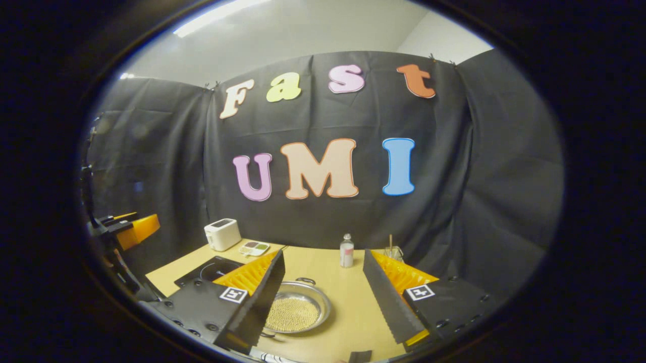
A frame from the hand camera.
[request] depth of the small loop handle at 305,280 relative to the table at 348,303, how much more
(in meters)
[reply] 0.151 meters
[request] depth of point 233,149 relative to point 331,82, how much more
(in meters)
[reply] 0.213 meters
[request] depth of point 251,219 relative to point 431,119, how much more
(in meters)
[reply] 0.248 meters
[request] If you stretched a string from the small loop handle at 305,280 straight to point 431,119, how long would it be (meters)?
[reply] 1.140 meters
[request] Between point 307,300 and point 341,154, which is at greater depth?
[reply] Point 341,154
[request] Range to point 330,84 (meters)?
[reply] 0.708 meters
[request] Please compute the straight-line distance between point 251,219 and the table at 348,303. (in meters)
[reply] 0.799 meters
